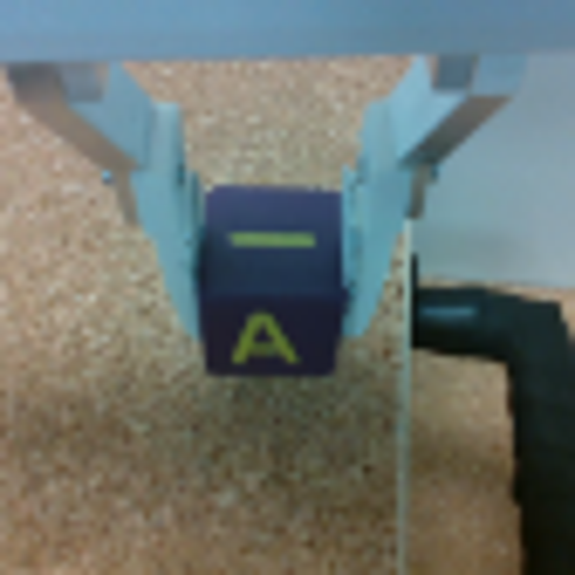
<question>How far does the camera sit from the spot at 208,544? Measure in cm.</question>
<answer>18.3 cm</answer>
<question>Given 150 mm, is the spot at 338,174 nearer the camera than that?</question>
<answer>No</answer>
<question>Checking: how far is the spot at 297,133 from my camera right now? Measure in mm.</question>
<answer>299 mm</answer>
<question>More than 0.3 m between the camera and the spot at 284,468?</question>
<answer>No</answer>
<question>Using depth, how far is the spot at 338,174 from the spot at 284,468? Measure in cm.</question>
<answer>12.7 cm</answer>
